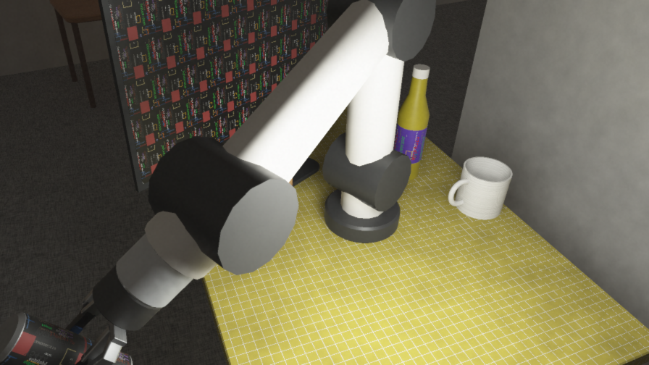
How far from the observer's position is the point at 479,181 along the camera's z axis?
0.887m

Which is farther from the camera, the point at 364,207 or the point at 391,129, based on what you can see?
the point at 364,207

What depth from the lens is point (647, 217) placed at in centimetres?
103.9

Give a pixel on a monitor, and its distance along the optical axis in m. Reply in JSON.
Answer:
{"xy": [201, 67], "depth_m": 0.787}

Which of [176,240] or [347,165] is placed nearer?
[176,240]

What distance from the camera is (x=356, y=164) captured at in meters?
0.801

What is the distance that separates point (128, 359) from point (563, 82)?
3.564 feet

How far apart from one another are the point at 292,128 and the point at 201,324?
1099mm

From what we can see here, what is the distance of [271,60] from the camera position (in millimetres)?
907

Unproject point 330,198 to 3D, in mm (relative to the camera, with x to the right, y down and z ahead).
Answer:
(11, 29, 897)

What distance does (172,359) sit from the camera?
1.356 metres

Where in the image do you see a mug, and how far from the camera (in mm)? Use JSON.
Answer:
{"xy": [479, 191], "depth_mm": 896}

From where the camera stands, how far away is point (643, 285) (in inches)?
42.39

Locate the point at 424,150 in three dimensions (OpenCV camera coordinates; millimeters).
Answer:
(227, -71, 1125)

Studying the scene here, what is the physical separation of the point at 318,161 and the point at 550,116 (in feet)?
1.981

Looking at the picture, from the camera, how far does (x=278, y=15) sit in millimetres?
875

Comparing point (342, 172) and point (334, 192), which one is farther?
point (334, 192)

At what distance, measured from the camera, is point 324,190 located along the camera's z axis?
3.212 ft

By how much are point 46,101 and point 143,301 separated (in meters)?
2.506

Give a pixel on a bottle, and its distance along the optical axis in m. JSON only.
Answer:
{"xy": [413, 119], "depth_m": 0.945}
